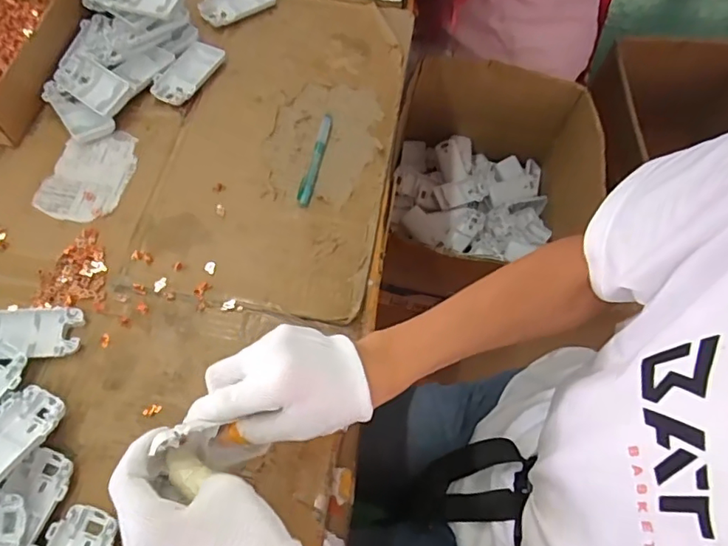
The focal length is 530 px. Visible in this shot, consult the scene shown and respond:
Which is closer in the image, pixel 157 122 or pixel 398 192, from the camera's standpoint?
pixel 157 122

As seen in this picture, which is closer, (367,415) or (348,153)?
(367,415)

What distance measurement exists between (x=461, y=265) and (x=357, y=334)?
0.28 meters

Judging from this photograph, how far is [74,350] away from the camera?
18.26 inches

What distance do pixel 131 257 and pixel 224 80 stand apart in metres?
0.25

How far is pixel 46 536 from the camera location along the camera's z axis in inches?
15.67

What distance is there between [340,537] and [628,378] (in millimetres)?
253

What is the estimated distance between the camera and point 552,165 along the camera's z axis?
92.2cm

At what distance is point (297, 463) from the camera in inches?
17.54

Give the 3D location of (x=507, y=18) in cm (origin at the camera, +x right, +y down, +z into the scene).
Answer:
(22.3, -39.6, 82.9)

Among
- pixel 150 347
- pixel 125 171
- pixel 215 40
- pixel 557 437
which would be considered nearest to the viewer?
pixel 557 437

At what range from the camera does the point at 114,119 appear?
57.6 centimetres

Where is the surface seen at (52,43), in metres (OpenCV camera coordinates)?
(-0.348, -0.257, 0.597)

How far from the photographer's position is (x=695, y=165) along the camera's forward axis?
36.9 cm

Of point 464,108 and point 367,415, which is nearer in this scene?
point 367,415

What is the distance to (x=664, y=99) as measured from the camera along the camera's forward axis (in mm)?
1243

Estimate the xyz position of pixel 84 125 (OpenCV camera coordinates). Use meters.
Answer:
(-0.291, -0.154, 0.557)

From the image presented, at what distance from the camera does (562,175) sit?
91.6 centimetres

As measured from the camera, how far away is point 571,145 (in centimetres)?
88.1

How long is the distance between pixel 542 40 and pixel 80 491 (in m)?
0.87

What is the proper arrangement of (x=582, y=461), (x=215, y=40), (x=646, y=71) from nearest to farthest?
(x=582, y=461) → (x=215, y=40) → (x=646, y=71)

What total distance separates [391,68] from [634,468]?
1.673 feet

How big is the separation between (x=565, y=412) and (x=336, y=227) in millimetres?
275
